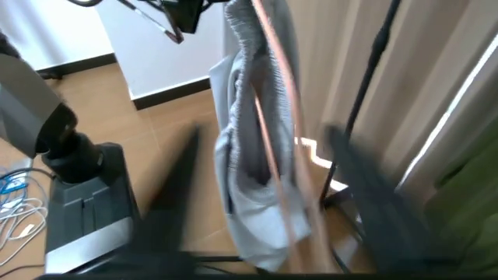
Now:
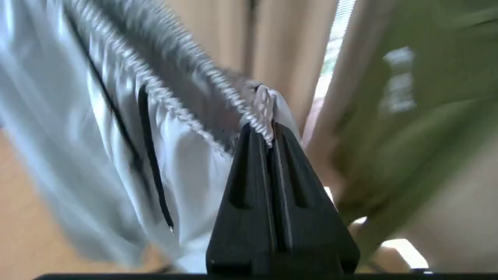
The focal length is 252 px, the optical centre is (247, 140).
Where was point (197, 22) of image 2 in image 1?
[313, 57]
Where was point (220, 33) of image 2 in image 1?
[331, 70]
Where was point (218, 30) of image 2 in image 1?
[330, 67]
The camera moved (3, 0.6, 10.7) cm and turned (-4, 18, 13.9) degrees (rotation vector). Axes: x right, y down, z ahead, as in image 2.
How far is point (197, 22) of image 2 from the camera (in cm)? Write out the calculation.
In image 1: (313, 57)
Lens distortion: small
Corrected for the turn = (313, 57) rotated by (4, -18, -13.9) degrees = (210, 35)
Disparity in x = 210 - 197 = 13 px
Pixels from centre = 210 - 247 = -37 px
Depth = (focal length × move right - pixels from centre × move ahead) / disparity = (252 × 3 - (-37) × 10.7) / 13 = (756 - (-395.9)) / 13 = 1151.9 / 13 = 88.6 cm
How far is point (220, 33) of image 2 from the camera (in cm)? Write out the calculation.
In image 1: (331, 70)
Lens distortion: small
Corrected for the turn = (331, 70) rotated by (4, -18, -13.9) degrees = (230, 46)
Disparity in y = 46 - 33 = 13 px
Pixels from centre = 46 - 140 = -94 px
Depth = (focal length × move down - pixels from centre × move ahead) / disparity = (252 × 0.6 - (-94) × 10.7) / 13 = (151.2 - (-1005.8)) / 13 = 1157 / 13 = 89.0 cm
